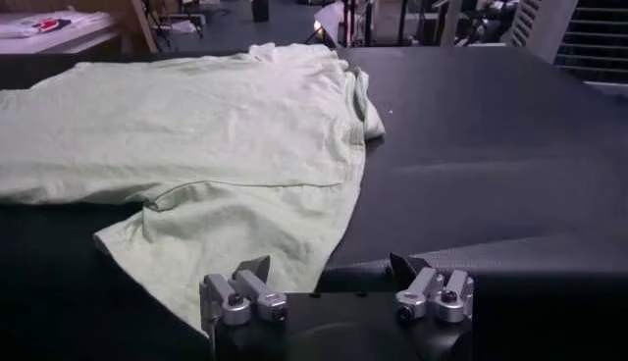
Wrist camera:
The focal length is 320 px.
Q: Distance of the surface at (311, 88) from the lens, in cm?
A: 48.5 cm
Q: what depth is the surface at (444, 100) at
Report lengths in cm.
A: 46.2 cm
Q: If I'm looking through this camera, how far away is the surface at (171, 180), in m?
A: 0.306 m
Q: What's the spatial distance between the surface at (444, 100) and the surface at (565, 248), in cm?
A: 27.8 cm
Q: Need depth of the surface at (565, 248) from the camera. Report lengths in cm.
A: 24.1 cm
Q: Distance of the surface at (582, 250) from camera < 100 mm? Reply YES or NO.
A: NO
